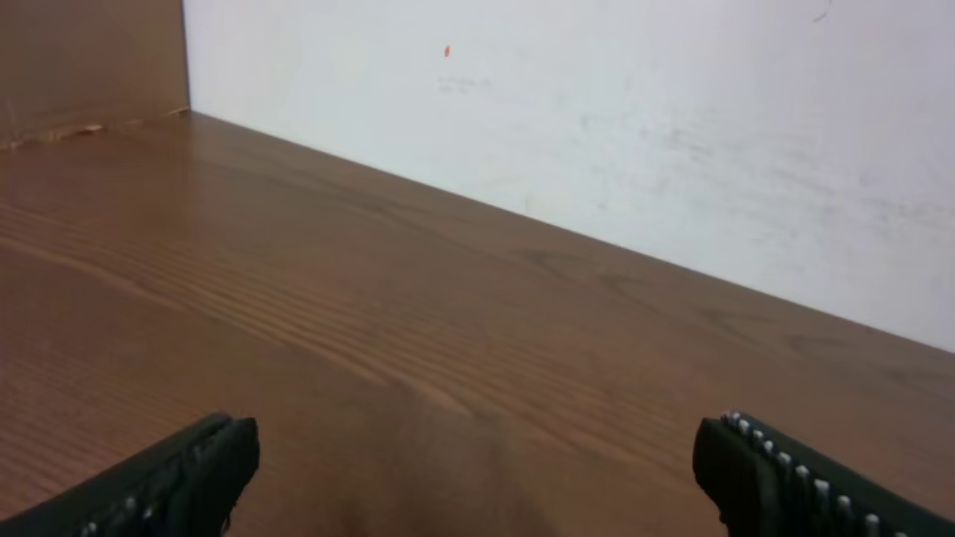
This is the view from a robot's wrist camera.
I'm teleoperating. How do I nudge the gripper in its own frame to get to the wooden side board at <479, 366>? left: 1 mm / down: 156 mm / forward: 228 mm
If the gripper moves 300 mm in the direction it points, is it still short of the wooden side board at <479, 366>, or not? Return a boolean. false
